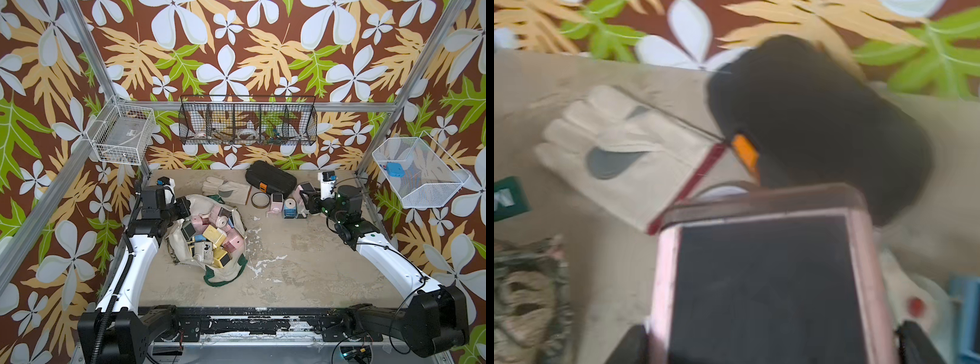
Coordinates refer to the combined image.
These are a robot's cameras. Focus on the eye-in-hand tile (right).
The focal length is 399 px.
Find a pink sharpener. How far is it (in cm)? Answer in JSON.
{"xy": [767, 262], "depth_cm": 9.5}
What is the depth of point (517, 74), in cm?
68.3
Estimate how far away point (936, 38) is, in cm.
44.4
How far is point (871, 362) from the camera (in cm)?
8.0
